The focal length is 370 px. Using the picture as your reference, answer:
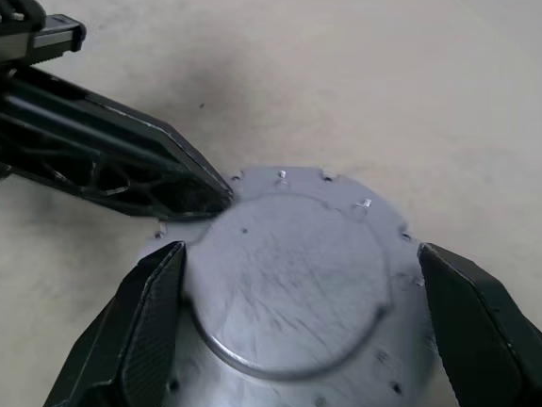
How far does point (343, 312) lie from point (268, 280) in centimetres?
2.0

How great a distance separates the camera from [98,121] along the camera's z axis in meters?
0.093

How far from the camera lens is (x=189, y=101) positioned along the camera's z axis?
15.9 cm

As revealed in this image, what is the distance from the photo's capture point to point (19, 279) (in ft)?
0.360

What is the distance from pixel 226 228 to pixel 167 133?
3.1 centimetres

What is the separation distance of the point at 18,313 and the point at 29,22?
3.16 inches

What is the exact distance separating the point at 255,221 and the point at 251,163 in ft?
0.128

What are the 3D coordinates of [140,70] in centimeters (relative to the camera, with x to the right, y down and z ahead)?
(-6.1, -6.2, 17.0)

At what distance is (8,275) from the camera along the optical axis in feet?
0.362

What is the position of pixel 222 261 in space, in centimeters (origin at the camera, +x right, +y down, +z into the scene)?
(-1.3, 1.5, 9.9)

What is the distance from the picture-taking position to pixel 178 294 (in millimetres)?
93

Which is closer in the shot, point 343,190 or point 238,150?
point 343,190

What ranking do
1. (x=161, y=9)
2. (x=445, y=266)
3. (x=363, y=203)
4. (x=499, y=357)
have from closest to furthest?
(x=499, y=357) → (x=445, y=266) → (x=363, y=203) → (x=161, y=9)

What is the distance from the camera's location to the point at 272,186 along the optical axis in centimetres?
11.4

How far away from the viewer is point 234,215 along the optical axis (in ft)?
0.347

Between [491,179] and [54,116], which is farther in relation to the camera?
[491,179]

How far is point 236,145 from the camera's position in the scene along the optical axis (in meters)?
0.144

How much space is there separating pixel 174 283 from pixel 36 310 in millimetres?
48

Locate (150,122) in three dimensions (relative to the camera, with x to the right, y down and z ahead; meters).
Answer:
(-0.033, -0.022, 0.100)

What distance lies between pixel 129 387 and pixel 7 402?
57 mm

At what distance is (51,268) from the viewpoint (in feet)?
0.367

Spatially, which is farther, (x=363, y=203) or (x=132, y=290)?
(x=363, y=203)

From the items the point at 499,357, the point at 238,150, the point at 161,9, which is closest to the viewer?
the point at 499,357
